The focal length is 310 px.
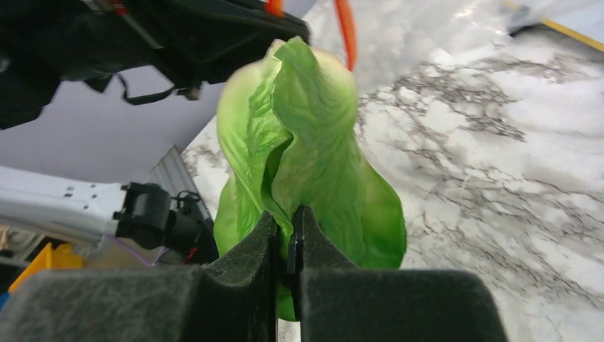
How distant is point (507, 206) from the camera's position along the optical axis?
1.045 ft

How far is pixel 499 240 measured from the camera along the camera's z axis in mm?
309

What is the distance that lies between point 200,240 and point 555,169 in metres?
0.51

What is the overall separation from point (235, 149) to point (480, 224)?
0.29m

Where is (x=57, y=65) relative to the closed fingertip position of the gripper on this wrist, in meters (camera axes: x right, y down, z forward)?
(-0.182, -0.101, 0.084)

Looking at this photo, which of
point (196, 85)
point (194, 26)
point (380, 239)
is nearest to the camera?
point (380, 239)

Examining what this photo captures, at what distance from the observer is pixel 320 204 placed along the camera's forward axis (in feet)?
0.45

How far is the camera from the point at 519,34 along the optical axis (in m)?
0.40

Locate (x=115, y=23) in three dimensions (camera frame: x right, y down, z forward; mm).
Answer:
(-114, -90, 184)

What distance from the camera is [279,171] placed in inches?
4.91

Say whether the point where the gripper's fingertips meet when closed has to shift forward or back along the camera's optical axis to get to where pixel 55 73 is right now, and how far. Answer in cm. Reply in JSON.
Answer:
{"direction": "forward", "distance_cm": 9.3}

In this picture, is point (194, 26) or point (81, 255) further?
point (81, 255)

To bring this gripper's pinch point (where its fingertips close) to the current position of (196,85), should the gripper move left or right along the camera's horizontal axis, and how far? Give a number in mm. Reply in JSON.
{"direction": "left", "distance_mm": 76}

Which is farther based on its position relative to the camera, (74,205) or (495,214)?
(74,205)

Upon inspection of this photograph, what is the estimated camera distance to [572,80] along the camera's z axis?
1.113ft

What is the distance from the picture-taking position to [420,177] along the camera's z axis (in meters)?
0.38

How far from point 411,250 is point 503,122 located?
18.6 centimetres

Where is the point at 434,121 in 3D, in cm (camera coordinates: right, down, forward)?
(17.3, -6.9, 40.9)

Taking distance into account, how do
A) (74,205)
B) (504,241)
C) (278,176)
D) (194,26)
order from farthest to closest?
(74,205)
(504,241)
(194,26)
(278,176)

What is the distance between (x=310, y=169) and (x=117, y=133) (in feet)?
2.26

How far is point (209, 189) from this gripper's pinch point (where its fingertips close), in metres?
0.49

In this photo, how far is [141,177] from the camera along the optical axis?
76.1 centimetres

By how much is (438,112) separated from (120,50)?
0.37 meters

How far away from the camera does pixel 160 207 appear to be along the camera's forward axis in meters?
0.47

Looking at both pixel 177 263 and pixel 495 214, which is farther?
pixel 177 263

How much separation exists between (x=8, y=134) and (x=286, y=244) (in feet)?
2.38

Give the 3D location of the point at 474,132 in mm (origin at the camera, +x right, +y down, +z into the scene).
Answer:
(207, -49, 372)
